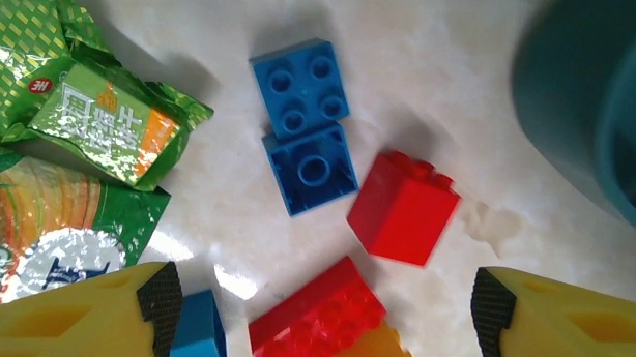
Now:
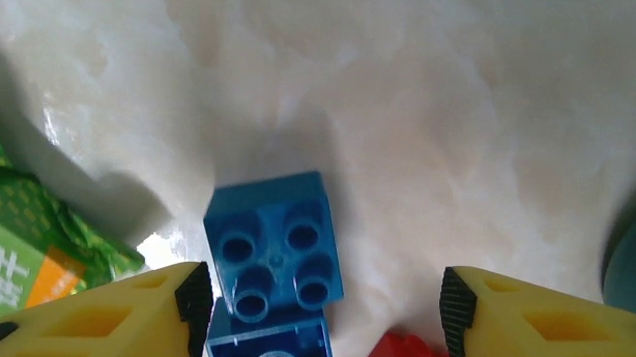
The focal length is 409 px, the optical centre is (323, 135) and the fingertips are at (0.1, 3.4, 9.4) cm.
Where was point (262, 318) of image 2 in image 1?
[302, 130]
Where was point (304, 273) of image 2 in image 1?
[325, 95]
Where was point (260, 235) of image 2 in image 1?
[293, 73]
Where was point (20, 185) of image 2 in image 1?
[117, 68]
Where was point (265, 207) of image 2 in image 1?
[293, 55]
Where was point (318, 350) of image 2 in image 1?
[339, 150]
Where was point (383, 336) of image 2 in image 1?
[376, 156]
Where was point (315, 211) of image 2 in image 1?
[326, 53]
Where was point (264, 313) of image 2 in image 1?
[303, 126]
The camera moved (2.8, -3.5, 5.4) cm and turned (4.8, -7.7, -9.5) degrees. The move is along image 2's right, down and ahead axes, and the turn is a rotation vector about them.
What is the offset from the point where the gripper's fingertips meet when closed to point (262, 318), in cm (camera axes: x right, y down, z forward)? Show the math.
Match in image 1: (302, 130)
Lens distortion: small
Without the rotation = (302, 130) rotated by (-4.8, 7.7, 9.5) degrees = (355, 165)
Shift in y = 165 − 318 = -153 px
Pixels from centre = 165 − 135 = 30 px
Depth = (focal length × move down − pixels from centre × move ahead) / shift = (409 × (-3.5) − 30 × 5.4) / (-153) = (-1431.5 − 162) / (-153) = -1593.5 / (-153) = 10.4 cm
Right of the camera = (x − centre x) × depth / focal length = (262 − 323) × 10.4 / 409 = -1.6 cm
Down from the camera = (y − centre y) × depth / focal length = (318 − 135) × 10.4 / 409 = 4.7 cm
Offset = (right, down, depth) − fingertips = (-1.6, 4.7, 10.4) − (0.1, 3.4, 9.4) = (-1.7, 1.3, 1.0) cm
Is that point where the fingertips would close? maybe
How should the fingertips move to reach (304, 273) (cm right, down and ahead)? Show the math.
Match in image 1: (325, 95)
Lens distortion: small
Without the rotation = (325, 95) rotated by (-4.8, 7.7, 9.5) degrees = (384, 135)
Shift in y = 135 − 273 = -138 px
Pixels from centre = 135 − 135 = 0 px
Depth = (focal length × move down − pixels from centre × move ahead) / shift = (409 × (-3.5) − 0 × 5.4) / (-138) = (-1431.5 − 0) / (-138) = -1431.5 / (-138) = 10.4 cm
Right of the camera = (x − centre x) × depth / focal length = (304 − 323) × 10.4 / 409 = -0.5 cm
Down from the camera = (y − centre y) × depth / focal length = (273 − 135) × 10.4 / 409 = 3.5 cm
Offset = (right, down, depth) − fingertips = (-0.5, 3.5, 10.4) − (0.1, 3.4, 9.4) = (-0.6, 0.1, 1.0) cm
Is that point where the fingertips would close? maybe
